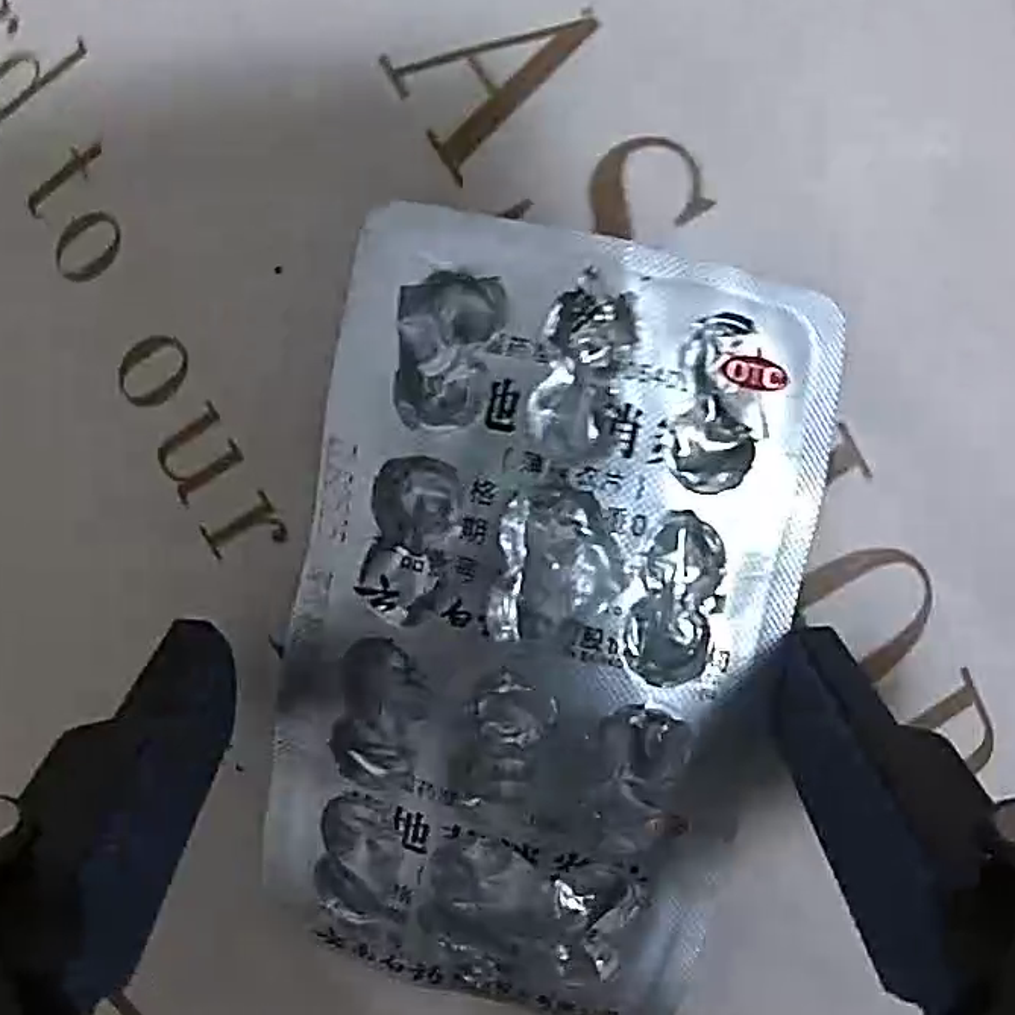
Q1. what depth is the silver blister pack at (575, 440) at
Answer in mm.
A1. 118

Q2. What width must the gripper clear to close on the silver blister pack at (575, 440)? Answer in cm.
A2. 6.3

